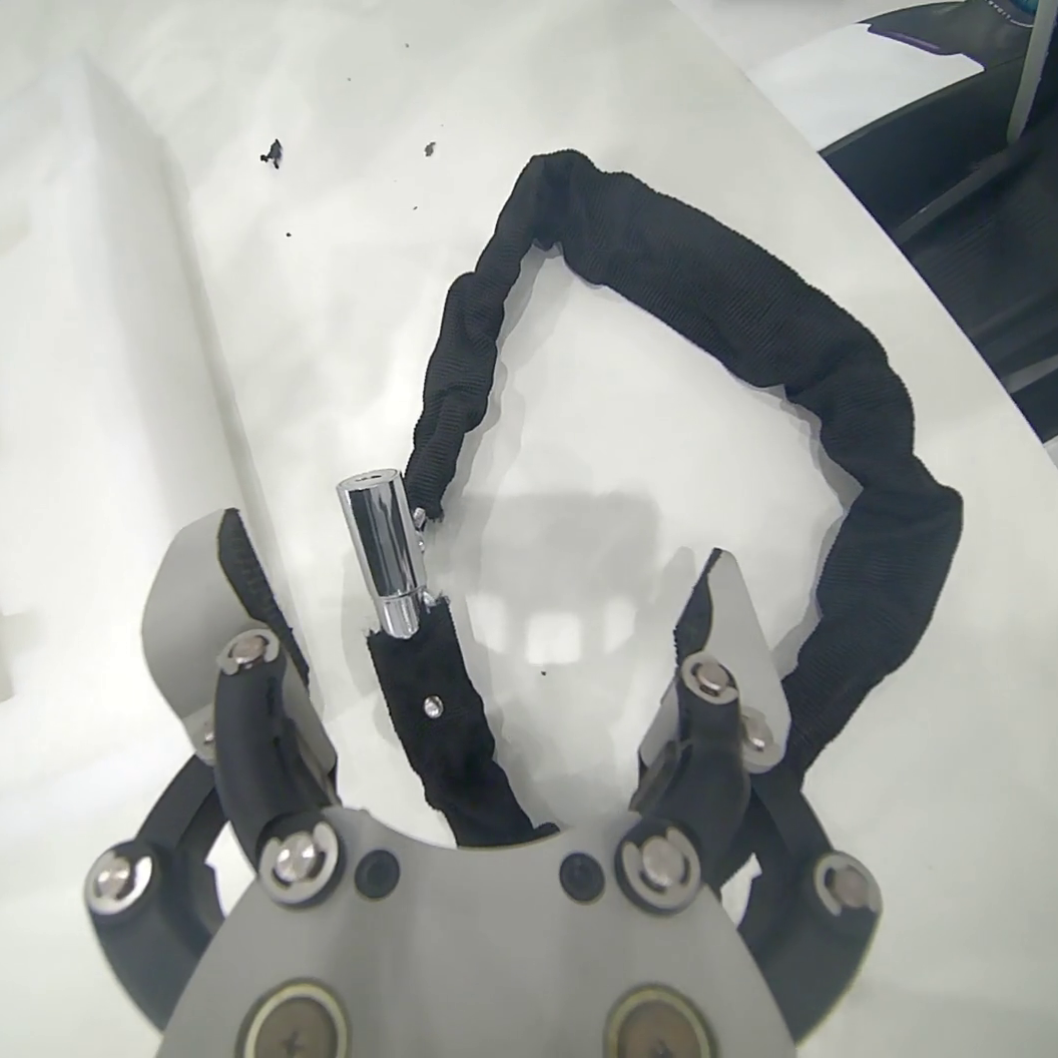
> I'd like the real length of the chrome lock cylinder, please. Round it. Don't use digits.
Five centimetres
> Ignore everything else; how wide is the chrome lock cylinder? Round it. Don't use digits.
Two centimetres
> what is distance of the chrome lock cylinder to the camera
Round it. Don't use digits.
Fourteen centimetres
